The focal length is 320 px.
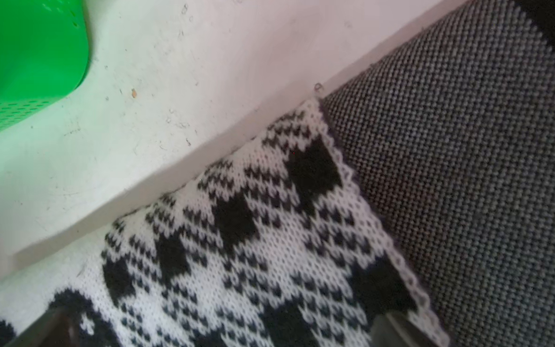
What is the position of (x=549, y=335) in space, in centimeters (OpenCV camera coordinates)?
(9.4, 5.3, 13.0)

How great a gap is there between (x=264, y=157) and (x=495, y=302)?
10.1cm

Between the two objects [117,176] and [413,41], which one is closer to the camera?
[413,41]

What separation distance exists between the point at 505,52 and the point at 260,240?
0.372 ft

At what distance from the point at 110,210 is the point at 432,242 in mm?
201

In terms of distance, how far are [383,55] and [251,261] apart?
0.111 meters

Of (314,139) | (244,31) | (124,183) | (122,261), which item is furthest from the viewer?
(124,183)

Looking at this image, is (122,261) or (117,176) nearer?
(122,261)

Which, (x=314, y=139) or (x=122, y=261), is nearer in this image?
(x=314, y=139)

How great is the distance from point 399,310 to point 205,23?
17.3cm

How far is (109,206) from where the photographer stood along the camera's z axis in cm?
21.9

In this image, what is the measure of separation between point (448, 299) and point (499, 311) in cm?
1.6

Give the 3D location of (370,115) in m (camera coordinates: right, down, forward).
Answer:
(0.039, -0.024, 0.142)

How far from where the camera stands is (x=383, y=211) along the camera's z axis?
14.4 centimetres

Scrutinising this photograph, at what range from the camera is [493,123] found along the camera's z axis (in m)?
0.130

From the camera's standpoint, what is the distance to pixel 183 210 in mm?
149

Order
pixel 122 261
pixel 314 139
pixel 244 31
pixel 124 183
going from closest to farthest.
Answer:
pixel 314 139 < pixel 122 261 < pixel 244 31 < pixel 124 183

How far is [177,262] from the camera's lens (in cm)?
14.8

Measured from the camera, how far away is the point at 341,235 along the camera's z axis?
0.415ft

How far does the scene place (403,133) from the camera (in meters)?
0.139

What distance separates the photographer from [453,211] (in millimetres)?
137

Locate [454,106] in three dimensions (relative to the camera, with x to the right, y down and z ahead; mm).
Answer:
(68, -25, 133)

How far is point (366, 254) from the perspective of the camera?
0.124 m
